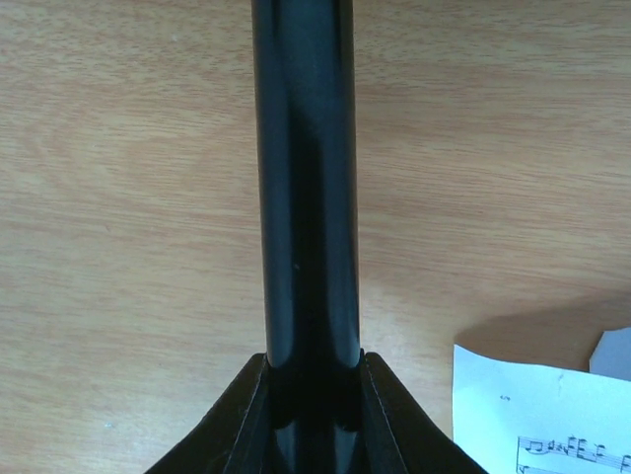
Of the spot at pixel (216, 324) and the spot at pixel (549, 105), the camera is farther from the spot at pixel (216, 324).
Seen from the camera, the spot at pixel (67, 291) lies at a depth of 18 centimetres.
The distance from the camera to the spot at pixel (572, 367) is 17 centimetres.
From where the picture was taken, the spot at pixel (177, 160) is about 16 centimetres away.
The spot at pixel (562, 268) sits 15 centimetres from the camera.
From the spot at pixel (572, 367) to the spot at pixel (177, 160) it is 19 centimetres.
